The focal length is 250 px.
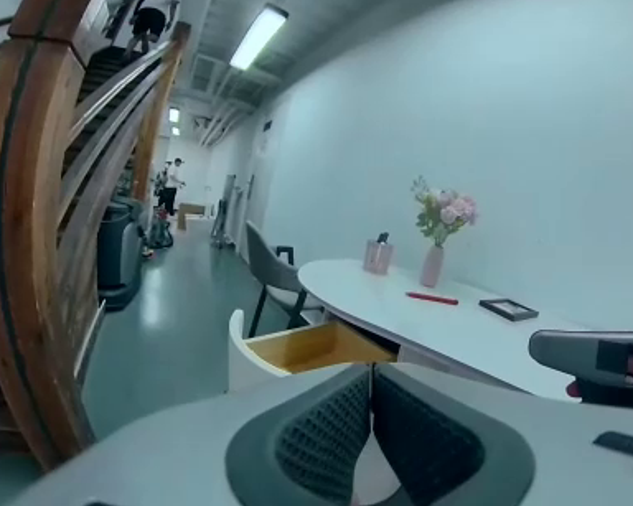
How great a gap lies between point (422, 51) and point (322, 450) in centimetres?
163.3

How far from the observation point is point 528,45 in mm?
582

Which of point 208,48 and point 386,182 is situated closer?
point 386,182

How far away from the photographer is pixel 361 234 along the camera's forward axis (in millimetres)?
1389

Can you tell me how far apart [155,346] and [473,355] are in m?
1.67

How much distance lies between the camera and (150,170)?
216.5cm

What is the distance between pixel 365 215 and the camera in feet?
4.52

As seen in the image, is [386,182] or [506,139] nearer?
[506,139]

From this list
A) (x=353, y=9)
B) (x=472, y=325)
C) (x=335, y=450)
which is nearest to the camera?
(x=335, y=450)

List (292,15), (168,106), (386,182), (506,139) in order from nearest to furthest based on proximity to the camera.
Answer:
(506,139) → (386,182) → (292,15) → (168,106)

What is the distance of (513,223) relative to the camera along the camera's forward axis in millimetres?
690

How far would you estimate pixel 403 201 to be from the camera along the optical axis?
44.94 inches

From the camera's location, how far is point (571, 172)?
51.5cm

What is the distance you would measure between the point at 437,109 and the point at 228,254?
3.40m

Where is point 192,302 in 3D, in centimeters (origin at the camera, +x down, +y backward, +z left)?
(41.3, -205.5, 104.9)

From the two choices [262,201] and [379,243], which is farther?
[262,201]

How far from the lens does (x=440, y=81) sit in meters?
0.96

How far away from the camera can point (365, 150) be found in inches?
55.74

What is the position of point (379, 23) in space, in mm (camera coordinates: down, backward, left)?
(-1692, -1389, -387)

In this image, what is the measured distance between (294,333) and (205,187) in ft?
14.68

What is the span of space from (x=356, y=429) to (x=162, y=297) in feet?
7.73

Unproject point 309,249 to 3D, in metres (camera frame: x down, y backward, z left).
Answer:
(-0.024, -1.891, 0.058)

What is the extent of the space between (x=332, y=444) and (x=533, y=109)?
109.7 cm
